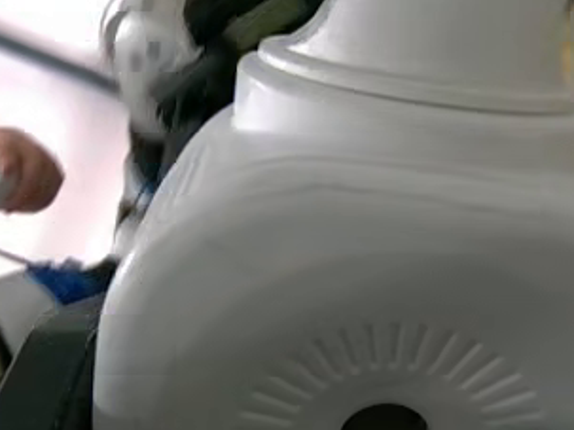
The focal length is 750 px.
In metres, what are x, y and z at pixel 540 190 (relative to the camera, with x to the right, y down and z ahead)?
(0.021, -0.002, 0.062)

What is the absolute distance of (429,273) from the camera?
6.1cm

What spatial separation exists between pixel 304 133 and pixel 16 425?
3.6 cm

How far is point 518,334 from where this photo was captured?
0.063 m

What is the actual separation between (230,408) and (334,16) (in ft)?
0.120

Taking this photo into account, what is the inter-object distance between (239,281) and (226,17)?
131 millimetres

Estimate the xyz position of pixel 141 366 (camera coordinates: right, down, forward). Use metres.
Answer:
(-0.013, 0.013, 0.064)

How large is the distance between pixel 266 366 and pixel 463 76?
0.030 m

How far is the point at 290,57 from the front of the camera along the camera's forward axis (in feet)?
0.229

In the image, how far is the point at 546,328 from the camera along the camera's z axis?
63 mm

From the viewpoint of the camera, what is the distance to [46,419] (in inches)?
2.58

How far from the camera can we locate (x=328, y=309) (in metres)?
0.062

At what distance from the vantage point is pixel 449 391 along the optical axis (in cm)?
6.6

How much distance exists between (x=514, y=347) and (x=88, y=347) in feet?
0.136

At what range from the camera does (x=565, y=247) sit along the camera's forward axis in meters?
0.060

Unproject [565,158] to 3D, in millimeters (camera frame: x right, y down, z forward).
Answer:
(24, -5, 64)

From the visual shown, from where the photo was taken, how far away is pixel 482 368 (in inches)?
2.56
